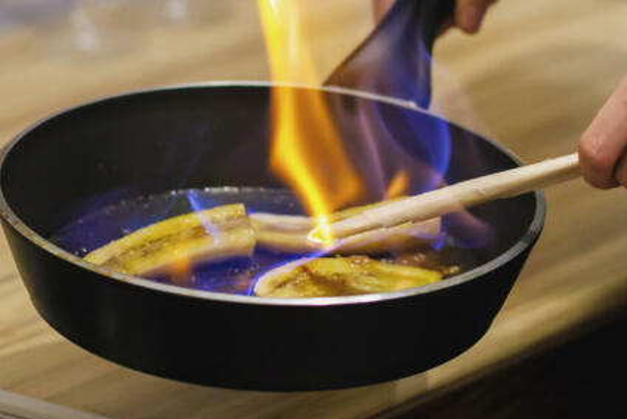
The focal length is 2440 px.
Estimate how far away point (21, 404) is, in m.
1.16
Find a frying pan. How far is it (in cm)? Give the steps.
Location: (238, 157)
Edges: (12, 250), (540, 197)
Apparent span = √((540 − 12)² + (250 − 197)²) = 531 px
Real span ≈ 25.3 cm
Depth = focal length × real span / apparent span = 2440 × 25.3 / 531 = 116.3 cm
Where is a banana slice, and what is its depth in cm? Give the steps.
Location: (340, 277)
Edges: (255, 283), (439, 274)
Apparent span = √((439 − 255)² + (283 − 274)²) = 184 px
Real span ≈ 8.5 cm
Depth = focal length × real span / apparent span = 2440 × 8.5 / 184 = 112.7 cm
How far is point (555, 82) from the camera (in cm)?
153.2
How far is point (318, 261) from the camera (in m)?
1.13
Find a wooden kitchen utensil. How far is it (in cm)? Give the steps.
Location: (456, 196)
Edges: (320, 234), (577, 163)
Apparent span = √((577 − 320)² + (234 − 163)²) = 267 px
Real span ≈ 12.1 cm
Depth = focal length × real span / apparent span = 2440 × 12.1 / 267 = 110.6 cm
